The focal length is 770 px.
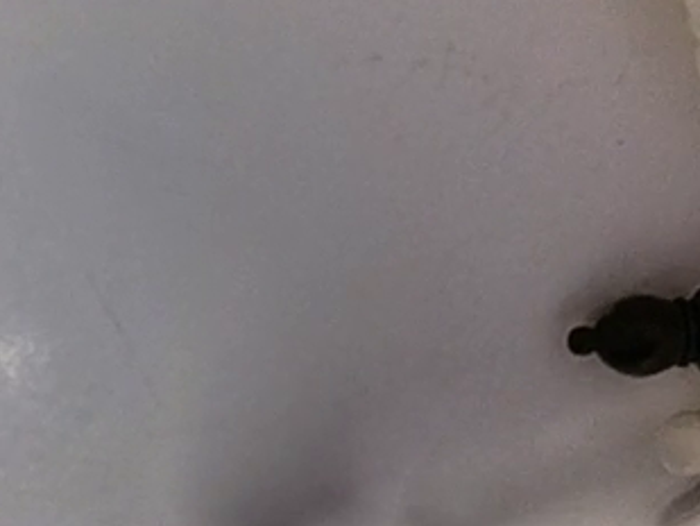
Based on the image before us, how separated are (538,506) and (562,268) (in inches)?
1.54

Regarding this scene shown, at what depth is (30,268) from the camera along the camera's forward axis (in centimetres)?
7.6

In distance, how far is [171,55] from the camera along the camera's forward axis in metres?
0.07

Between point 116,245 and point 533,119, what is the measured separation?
45mm

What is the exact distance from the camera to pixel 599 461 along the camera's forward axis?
0.10m

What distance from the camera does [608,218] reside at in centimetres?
8.5

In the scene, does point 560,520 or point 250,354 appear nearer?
point 250,354

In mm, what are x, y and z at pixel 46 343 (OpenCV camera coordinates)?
(-34, 9, 81)

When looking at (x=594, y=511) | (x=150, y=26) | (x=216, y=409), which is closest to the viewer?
(x=150, y=26)

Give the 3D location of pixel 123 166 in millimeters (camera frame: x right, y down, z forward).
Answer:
(-22, -9, 73)

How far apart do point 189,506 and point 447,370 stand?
0.124 ft

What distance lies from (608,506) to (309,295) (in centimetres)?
6.1

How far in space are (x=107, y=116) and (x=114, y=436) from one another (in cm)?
4.0

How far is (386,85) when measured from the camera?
0.241 feet

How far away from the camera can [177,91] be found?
0.231 ft

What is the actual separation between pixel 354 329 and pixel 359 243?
0.01m

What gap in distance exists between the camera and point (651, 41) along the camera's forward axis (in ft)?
0.25

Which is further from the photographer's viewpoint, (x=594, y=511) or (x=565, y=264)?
(x=594, y=511)

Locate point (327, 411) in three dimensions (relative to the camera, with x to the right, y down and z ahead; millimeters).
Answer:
(-3, 18, 91)

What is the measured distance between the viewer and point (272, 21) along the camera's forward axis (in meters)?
0.07

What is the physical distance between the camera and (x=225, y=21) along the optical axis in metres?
0.07

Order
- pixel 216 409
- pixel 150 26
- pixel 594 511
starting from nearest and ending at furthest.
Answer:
1. pixel 150 26
2. pixel 216 409
3. pixel 594 511
